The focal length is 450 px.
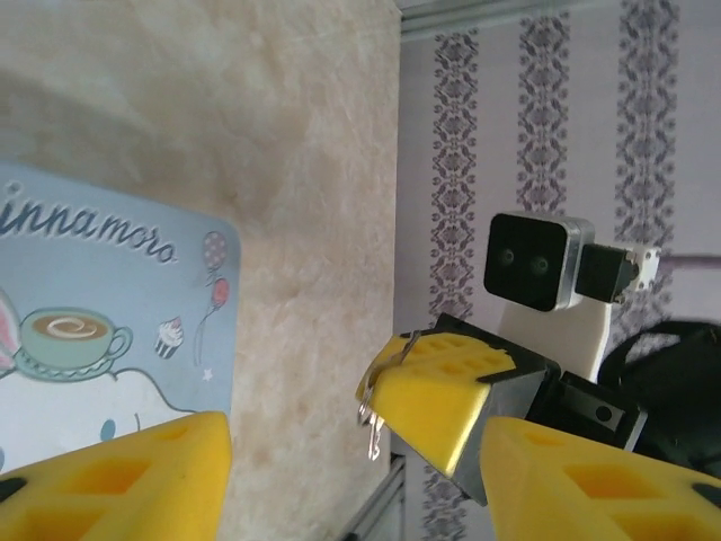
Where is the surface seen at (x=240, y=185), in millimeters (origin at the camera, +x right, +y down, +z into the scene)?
(-84, -67, 333)

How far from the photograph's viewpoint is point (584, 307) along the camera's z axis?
0.200 meters

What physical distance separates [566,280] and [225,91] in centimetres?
25.7

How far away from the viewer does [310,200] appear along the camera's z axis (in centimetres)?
43.0

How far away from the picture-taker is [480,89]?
2.316 ft

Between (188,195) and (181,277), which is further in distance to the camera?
(188,195)

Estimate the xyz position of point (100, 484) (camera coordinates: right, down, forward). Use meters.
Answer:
(-0.041, 0.034, 0.072)

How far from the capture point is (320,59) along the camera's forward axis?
44.2cm

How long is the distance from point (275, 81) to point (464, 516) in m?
0.687

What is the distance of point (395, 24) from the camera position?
65.5 cm

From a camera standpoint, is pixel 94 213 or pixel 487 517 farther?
pixel 487 517

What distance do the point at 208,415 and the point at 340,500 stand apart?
483 mm

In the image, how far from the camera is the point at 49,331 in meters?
0.132

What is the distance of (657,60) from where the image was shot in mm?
610

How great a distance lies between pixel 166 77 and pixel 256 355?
0.208m

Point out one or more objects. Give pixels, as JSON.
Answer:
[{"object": "key", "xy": [374, 426]}]

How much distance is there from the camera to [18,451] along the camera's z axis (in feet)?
0.412

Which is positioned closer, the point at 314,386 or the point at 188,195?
the point at 188,195
